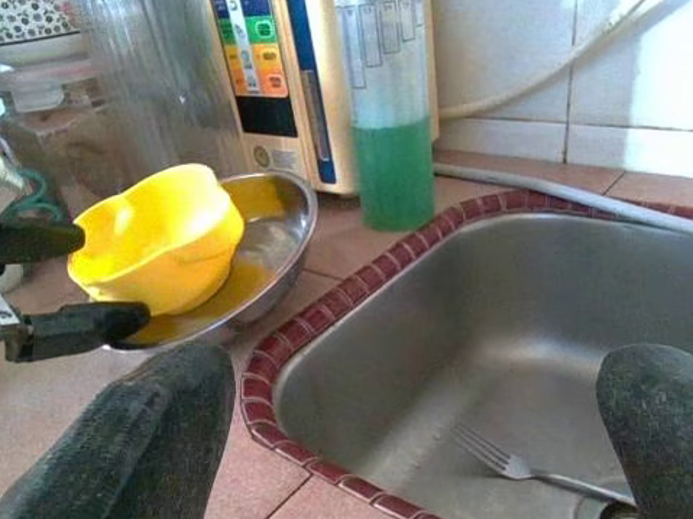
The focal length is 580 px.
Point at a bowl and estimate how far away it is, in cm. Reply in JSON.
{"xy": [16, 29], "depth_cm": 43.1}
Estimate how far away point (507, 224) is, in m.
0.497
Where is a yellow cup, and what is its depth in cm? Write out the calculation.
Location: (148, 260)
Opposite edges: (83, 287), (234, 209)
Size in pixels = √((234 - 83)² + (287 - 209)²) = 170 px
Actual size ≈ 10.0 cm
Distance from the camera = focal length · actual size / size in pixels = 580 · 10.0 / 170 = 34.1 cm
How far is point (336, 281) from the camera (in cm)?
41.8
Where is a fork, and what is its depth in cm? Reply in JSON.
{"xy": [508, 464], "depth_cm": 46.0}
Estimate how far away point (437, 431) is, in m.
0.491
